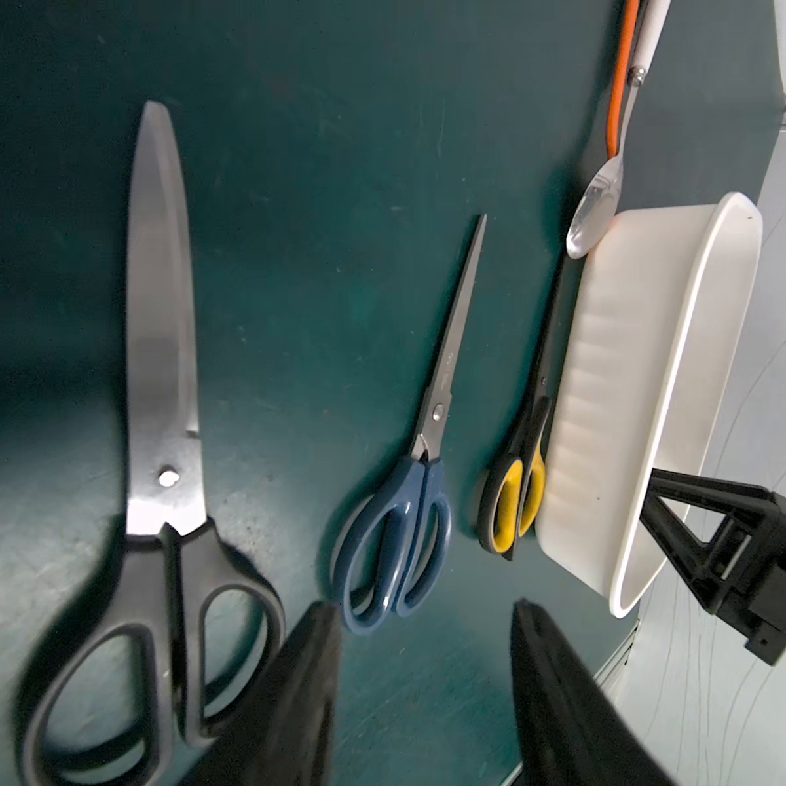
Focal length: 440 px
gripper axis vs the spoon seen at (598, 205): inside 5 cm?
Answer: nope
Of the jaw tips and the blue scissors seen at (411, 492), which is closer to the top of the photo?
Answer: the blue scissors seen at (411, 492)
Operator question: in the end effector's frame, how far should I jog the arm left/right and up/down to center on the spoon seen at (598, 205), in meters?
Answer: 0.090 m right, then 0.061 m up
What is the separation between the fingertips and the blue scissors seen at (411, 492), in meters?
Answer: 0.084 m
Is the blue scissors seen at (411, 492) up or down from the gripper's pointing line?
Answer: down
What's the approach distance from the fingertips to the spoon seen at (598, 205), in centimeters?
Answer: 18.5 cm
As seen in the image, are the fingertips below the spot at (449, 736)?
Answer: nope
